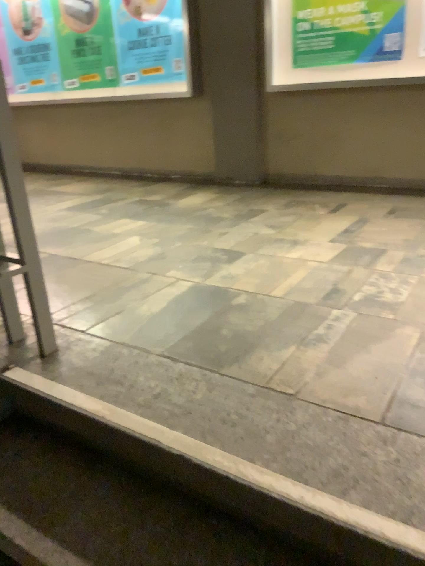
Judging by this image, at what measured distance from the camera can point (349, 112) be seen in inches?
144

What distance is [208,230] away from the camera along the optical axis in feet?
9.39

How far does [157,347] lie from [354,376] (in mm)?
628

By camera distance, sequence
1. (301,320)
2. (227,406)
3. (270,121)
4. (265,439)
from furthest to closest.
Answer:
1. (270,121)
2. (301,320)
3. (227,406)
4. (265,439)

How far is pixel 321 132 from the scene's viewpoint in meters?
3.84

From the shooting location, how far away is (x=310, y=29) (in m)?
3.60

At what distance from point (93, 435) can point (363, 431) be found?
72 centimetres

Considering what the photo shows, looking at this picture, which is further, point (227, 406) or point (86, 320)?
point (86, 320)

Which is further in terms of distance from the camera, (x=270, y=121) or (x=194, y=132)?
(x=194, y=132)

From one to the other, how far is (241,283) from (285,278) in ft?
0.64

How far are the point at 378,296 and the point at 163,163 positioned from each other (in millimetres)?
3409

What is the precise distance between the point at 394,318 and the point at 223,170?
117 inches

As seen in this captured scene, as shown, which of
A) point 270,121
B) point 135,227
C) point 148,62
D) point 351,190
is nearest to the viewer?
point 135,227

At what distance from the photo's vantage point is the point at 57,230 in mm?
3078

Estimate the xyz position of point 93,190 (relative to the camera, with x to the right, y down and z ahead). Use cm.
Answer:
(-106, -78, 425)

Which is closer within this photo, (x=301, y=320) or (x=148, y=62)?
(x=301, y=320)

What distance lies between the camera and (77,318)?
181 centimetres

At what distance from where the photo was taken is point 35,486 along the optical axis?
124 centimetres

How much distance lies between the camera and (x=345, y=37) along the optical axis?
347cm

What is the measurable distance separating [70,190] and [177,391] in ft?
11.2

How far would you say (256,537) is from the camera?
1062 millimetres

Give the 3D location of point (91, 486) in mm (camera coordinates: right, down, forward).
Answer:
(-312, 543, 1229)

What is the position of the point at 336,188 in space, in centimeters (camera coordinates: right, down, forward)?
(101, -72, 383)
